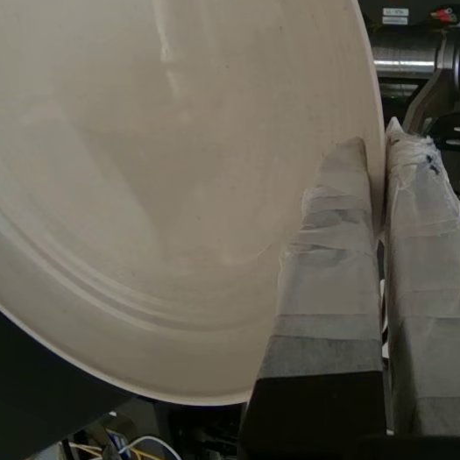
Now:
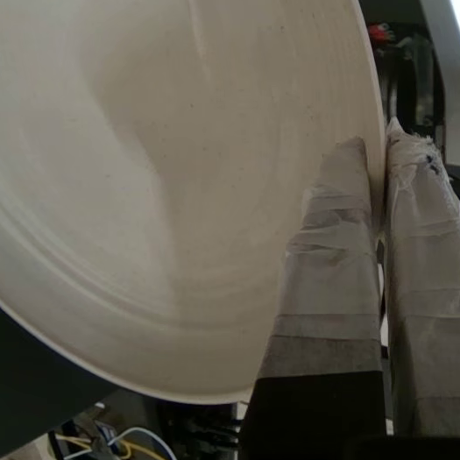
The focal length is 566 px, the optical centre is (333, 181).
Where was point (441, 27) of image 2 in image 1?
out of view
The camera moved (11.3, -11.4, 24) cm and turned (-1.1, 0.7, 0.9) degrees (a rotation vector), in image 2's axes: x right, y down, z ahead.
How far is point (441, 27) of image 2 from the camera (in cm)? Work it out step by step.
In image 1: out of view, so can't triangulate
Depth ≈ 55.4 cm
